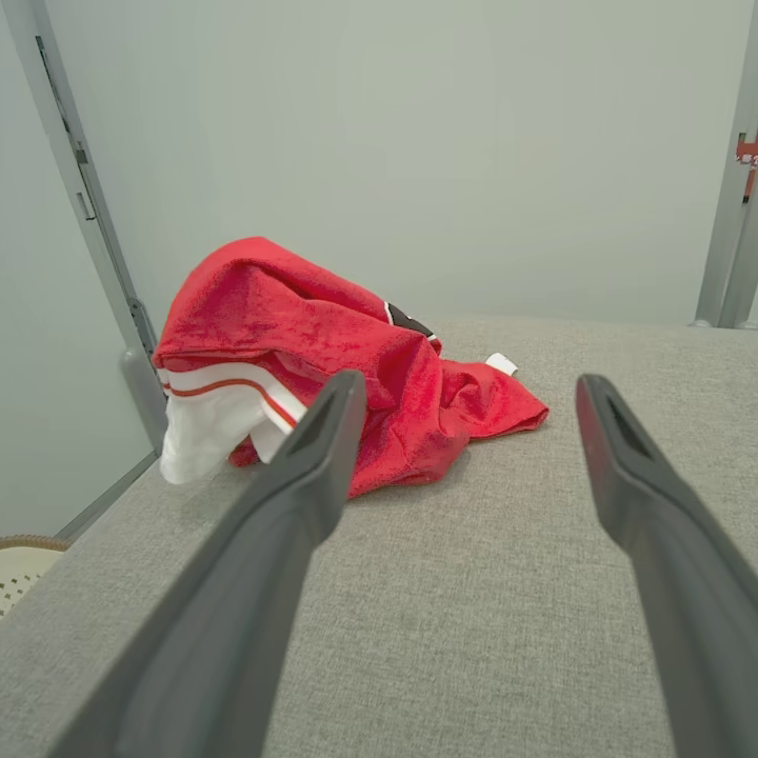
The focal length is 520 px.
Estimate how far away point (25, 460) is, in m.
0.597
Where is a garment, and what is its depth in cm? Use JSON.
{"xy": [273, 324], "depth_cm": 24.3}
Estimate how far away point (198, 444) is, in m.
0.274
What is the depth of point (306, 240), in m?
0.815
